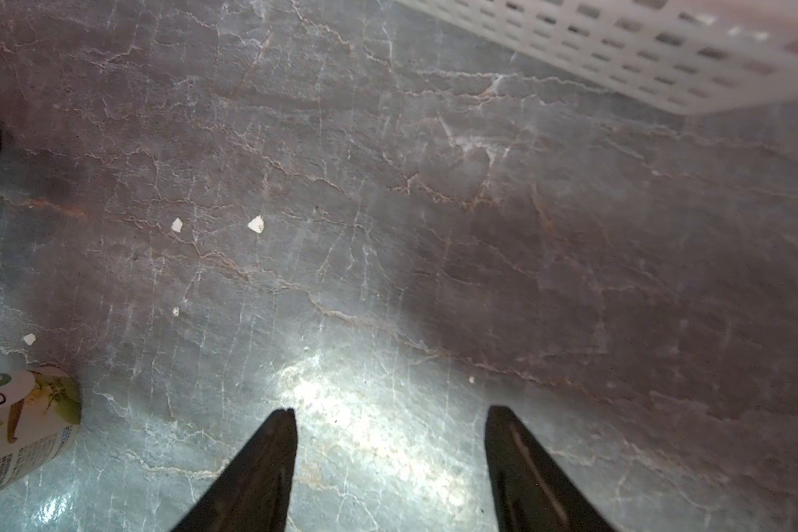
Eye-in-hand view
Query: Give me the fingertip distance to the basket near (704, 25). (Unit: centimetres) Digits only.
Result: 12.3
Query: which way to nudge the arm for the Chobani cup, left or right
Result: left
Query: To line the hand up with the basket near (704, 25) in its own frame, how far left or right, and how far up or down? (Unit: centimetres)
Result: right: 7.4; up: 9.3
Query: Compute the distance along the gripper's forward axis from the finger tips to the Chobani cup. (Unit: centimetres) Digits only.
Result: 4.1
